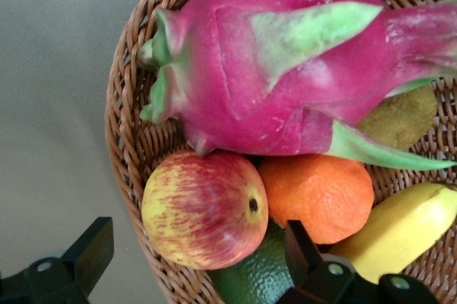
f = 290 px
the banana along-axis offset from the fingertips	0.04 metres
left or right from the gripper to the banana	right
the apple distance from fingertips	0.03 metres
